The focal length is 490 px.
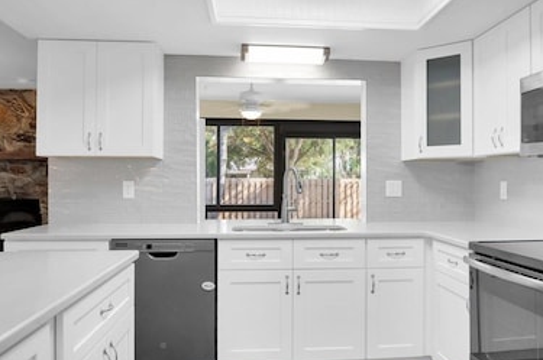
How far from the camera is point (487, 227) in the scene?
2.99 m

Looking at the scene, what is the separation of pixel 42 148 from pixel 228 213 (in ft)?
12.3

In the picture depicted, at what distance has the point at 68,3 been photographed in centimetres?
253

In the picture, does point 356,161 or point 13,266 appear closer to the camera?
point 13,266

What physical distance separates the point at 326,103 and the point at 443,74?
368 centimetres

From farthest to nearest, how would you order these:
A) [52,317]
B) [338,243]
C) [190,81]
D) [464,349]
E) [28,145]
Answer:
1. [28,145]
2. [190,81]
3. [338,243]
4. [464,349]
5. [52,317]

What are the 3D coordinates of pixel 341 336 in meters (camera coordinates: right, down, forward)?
(0.43, 0.95, 2.92)

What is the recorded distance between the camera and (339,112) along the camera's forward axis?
22.3 feet

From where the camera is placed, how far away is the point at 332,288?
115 inches

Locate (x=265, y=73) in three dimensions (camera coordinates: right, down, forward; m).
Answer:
(-0.03, -0.77, 3.47)

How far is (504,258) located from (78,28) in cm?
259

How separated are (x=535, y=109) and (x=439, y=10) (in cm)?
70

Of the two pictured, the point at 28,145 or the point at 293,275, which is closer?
the point at 293,275

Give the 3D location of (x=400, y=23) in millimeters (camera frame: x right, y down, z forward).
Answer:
(742, -895, 2729)

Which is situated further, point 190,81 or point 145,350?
point 190,81

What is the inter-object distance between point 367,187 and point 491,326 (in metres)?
1.53

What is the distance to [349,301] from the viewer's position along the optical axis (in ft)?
9.59

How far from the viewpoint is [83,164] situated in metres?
3.41

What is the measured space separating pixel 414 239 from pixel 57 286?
2.15 m

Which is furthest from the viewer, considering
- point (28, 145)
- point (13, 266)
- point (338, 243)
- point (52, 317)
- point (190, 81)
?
point (28, 145)

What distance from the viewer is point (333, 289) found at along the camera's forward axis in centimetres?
292

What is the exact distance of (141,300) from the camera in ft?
9.43

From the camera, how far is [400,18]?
8.95ft
